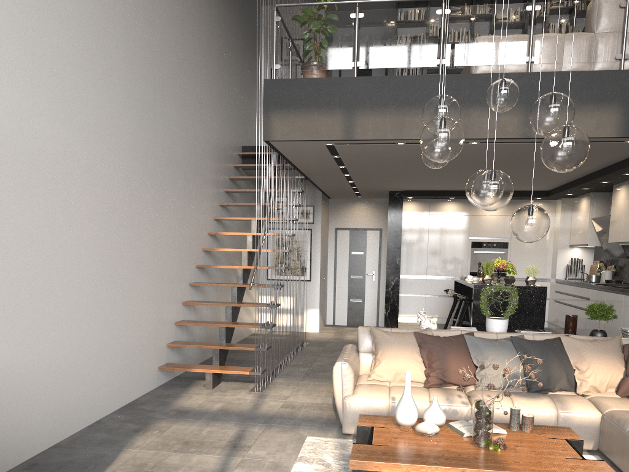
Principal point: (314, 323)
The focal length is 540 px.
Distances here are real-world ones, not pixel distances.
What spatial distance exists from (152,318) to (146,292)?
12.5 inches

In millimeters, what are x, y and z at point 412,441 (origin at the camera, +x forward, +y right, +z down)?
(3360, 612, 737)

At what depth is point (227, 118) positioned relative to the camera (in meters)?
8.09

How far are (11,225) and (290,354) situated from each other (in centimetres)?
474

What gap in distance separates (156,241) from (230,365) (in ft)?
6.87

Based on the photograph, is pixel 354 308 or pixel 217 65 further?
pixel 354 308

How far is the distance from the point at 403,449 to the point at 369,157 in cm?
412

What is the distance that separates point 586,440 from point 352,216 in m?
7.81

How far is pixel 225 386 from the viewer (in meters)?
6.06

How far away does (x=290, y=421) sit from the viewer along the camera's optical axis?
15.9ft

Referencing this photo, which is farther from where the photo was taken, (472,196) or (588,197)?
(588,197)

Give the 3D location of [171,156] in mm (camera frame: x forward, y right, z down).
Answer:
(6120, -1633, -1902)

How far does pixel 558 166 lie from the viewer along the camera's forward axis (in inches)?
110

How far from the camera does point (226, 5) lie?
7864mm

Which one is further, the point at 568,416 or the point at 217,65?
the point at 217,65

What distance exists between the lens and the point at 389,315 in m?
9.94

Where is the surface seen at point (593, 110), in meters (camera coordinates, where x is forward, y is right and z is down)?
(5.04, 2.61, -2.00)

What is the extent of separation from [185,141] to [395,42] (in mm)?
2717

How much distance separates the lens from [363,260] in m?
11.3

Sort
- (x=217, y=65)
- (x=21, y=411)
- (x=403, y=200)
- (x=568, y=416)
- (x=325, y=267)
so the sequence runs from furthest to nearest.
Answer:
1. (x=325, y=267)
2. (x=403, y=200)
3. (x=217, y=65)
4. (x=568, y=416)
5. (x=21, y=411)

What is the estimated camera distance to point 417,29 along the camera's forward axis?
5242 millimetres

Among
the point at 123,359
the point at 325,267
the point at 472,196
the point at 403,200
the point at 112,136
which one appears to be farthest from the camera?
the point at 325,267

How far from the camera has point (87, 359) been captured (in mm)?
4583
